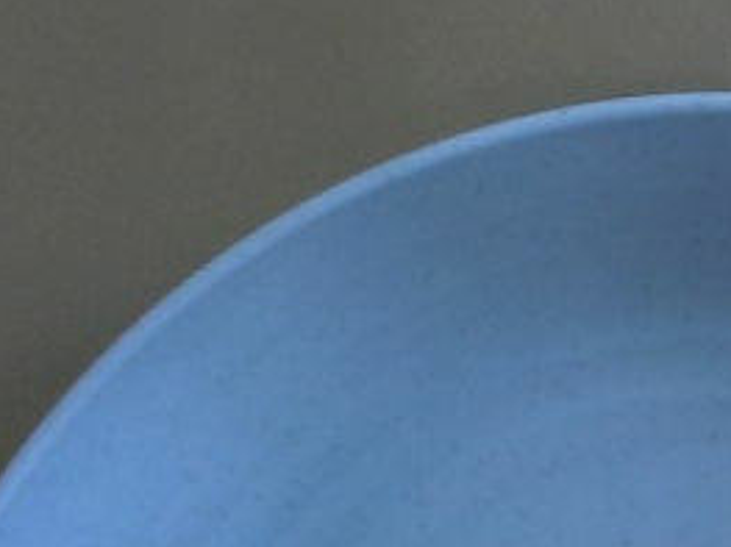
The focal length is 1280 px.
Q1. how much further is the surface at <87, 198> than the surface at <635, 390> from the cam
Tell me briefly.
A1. The range offset of the surface at <87, 198> beyond the surface at <635, 390> is 29mm.

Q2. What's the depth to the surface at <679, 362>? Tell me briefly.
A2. The z-distance from the camera to the surface at <679, 362> is 189mm.

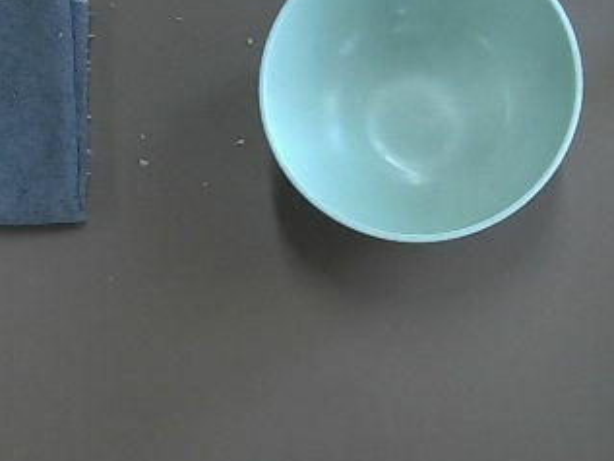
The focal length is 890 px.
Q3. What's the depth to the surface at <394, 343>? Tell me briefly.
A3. The z-distance from the camera to the surface at <394, 343> is 416mm.

